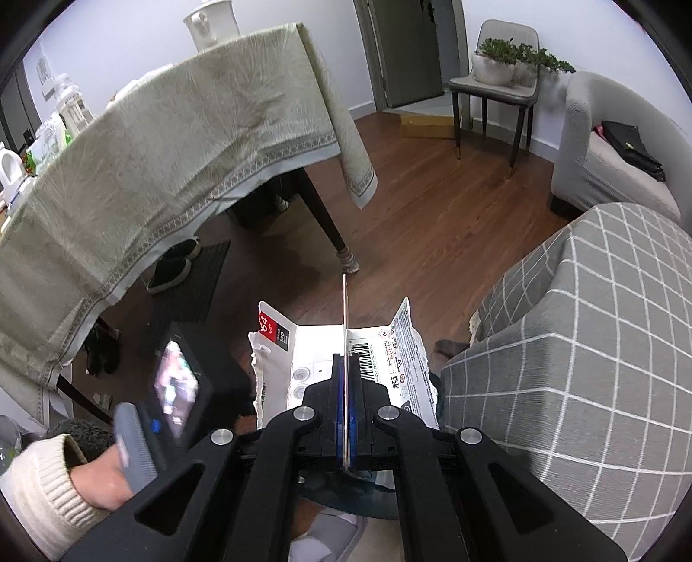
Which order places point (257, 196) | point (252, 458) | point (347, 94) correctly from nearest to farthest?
point (252, 458)
point (257, 196)
point (347, 94)

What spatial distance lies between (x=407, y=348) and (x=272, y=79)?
1.486ft

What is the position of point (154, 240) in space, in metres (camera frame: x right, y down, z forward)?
(-0.334, -0.089, 0.370)

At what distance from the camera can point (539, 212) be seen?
856mm

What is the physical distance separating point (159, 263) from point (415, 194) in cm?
123.7

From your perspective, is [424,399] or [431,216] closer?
[424,399]

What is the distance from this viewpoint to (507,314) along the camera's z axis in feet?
0.842

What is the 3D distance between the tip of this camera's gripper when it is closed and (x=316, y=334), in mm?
30

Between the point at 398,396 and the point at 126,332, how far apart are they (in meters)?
1.358

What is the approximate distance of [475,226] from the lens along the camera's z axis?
0.877 m

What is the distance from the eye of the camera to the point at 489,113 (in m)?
1.186

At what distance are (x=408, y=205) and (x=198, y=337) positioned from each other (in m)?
1.003

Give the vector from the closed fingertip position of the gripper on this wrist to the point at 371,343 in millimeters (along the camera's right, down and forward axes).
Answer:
(14, -6, 21)

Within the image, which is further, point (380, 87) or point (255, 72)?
point (380, 87)

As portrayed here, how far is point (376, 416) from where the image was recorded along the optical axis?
0.255 ft

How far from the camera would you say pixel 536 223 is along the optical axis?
0.827 meters

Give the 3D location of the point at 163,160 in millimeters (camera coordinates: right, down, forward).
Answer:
(-281, -202, 300)

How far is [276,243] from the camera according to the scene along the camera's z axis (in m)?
1.032

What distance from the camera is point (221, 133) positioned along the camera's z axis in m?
0.341

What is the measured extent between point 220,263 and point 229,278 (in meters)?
0.123

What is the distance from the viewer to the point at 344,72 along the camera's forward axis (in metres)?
1.504

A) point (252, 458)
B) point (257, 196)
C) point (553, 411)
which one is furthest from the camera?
point (257, 196)

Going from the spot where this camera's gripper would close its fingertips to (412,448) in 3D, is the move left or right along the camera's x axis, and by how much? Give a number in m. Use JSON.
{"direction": "right", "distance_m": 0.017}

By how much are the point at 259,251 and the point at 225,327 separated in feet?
1.122

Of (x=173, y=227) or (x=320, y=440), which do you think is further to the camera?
(x=173, y=227)

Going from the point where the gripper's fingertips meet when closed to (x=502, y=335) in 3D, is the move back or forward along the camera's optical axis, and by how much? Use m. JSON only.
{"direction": "forward", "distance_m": 0.032}

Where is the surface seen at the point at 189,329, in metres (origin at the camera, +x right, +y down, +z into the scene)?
(-0.102, 0.025, 0.152)
